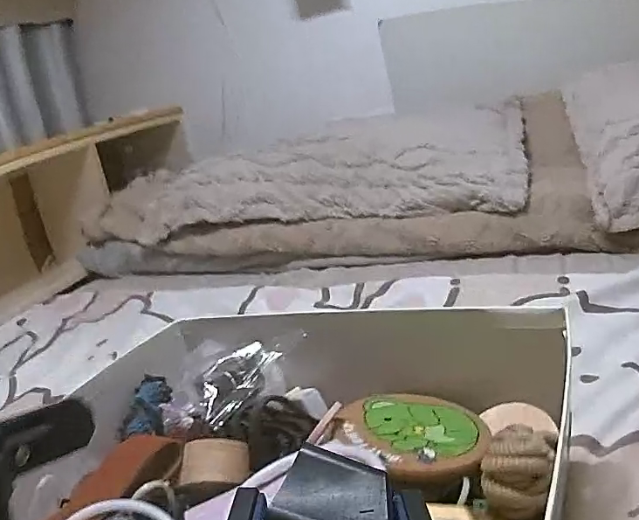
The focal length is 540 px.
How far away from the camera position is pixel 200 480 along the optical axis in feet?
0.89

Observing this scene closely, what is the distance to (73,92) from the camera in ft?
4.64

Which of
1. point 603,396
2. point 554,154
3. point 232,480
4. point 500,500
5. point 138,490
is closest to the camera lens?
point 500,500

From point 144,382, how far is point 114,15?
1.34m

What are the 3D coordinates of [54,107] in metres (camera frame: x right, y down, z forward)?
(-0.732, -0.457, 1.350)

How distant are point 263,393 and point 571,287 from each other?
0.38m

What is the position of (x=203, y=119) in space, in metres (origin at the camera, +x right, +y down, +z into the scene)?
(-0.302, -0.380, 1.378)

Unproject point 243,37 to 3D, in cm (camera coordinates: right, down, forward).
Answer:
(-18.5, -56.1, 125.5)

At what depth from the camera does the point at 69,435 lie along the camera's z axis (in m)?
0.16

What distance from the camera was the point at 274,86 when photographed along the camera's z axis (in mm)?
1277

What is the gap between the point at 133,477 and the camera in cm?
26.1

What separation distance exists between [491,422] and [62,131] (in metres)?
1.43

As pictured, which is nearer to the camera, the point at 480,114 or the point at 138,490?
the point at 138,490

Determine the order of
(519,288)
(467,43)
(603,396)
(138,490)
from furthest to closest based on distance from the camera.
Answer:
1. (467,43)
2. (519,288)
3. (603,396)
4. (138,490)

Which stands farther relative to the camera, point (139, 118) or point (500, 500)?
point (139, 118)

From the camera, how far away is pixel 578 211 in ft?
2.31

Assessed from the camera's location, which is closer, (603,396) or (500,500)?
(500,500)

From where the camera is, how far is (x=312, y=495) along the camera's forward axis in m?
0.11

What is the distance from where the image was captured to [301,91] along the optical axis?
125.7 cm

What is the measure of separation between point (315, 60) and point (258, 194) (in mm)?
500

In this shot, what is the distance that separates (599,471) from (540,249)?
1.518ft

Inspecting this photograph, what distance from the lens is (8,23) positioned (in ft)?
3.86

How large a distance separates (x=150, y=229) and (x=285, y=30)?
60.2 cm
